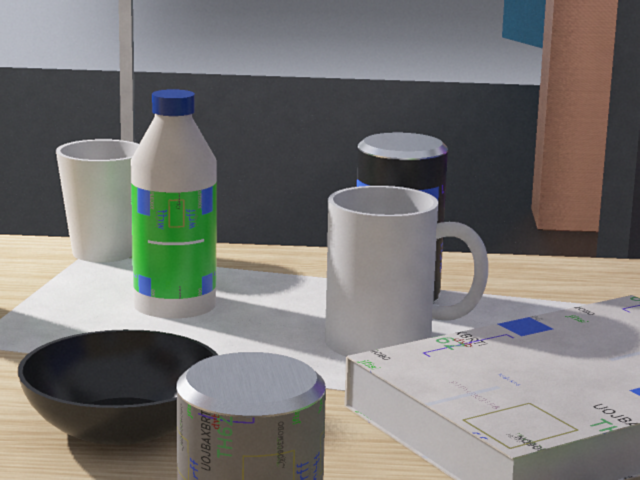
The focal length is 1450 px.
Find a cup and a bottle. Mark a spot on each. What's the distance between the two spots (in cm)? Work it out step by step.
Cup: pixel (98, 198), depth ≈ 114.4 cm
Bottle: pixel (173, 213), depth ≈ 102.6 cm
Gap in the image plane ≈ 7.2 cm
Depth gap = 114.4 - 102.6 = 11.8 cm
Distance = sqrt(gap in the image plane^2 + depth gap^2) = sqrt(7.2^2 + 11.8^2) = 13.8 cm
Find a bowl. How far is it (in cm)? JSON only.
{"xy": [110, 381], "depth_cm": 91.2}
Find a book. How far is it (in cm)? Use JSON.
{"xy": [514, 396], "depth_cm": 84.5}
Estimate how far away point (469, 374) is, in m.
0.875
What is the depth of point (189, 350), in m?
0.907
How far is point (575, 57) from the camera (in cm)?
356.4
